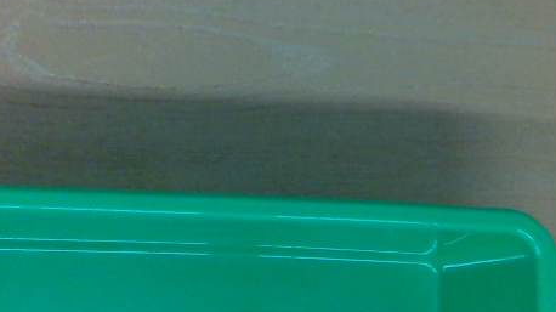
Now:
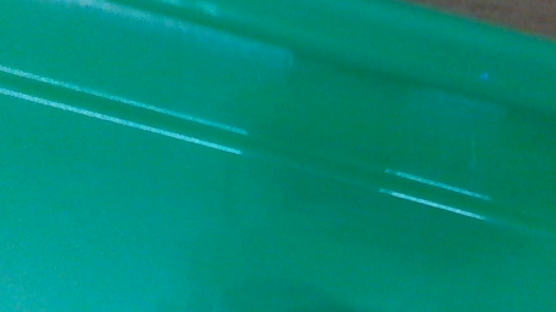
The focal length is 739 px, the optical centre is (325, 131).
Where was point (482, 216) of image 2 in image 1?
[327, 259]
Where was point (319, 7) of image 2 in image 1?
[227, 207]
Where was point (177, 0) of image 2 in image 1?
[182, 215]
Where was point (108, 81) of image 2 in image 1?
[131, 237]
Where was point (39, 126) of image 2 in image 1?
[99, 267]
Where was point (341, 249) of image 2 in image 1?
[263, 292]
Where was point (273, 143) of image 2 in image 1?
[218, 248]
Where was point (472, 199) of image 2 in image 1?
[321, 252]
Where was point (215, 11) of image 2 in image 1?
[194, 216]
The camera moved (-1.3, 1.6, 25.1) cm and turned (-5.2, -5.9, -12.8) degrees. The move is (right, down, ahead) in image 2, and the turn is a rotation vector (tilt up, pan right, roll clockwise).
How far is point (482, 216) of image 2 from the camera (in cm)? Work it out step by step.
In image 1: (327, 259)
Lens distortion: small
With the camera's turn undone = (327, 259) rotated by (5.2, 5.9, 12.8) degrees = (381, 197)
Disparity in x = 381 - 482 = -101 px
Pixels from centre = 381 - 325 = 56 px
Depth = (focal length * move right - pixels from centre * move ahead) / disparity = (739 * (-1.3) - 56 * 25.1) / (-101) = (-960.7 - 1405.6) / (-101) = -2366.3 / (-101) = 23.4 cm
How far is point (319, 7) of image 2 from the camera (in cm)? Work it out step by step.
In image 1: (227, 207)
Lens distortion: small
With the camera's turn undone = (227, 207) rotated by (5.2, 5.9, 12.8) degrees = (297, 125)
Disparity in y = 125 - 7 = 118 px
Pixels from centre = 125 - 131 = -6 px
Depth = (focal length * move down - pixels from centre * move ahead) / disparity = (739 * 1.6 - (-6) * 25.1) / 118 = (1182.4 - (-150.6)) / 118 = 1333 / 118 = 11.3 cm
